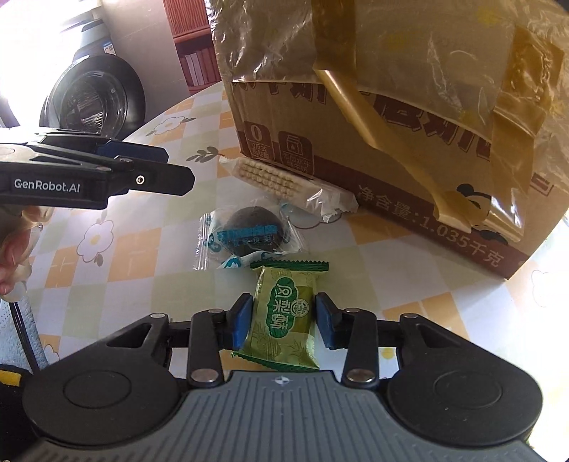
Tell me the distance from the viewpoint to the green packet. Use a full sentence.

The picture puts the green packet at a depth of 0.120 meters.

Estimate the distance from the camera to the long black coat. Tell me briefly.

I can't see the long black coat here.

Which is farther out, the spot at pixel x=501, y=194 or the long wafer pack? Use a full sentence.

Of the spot at pixel x=501, y=194 and the long wafer pack, the one farther from the camera is the long wafer pack.

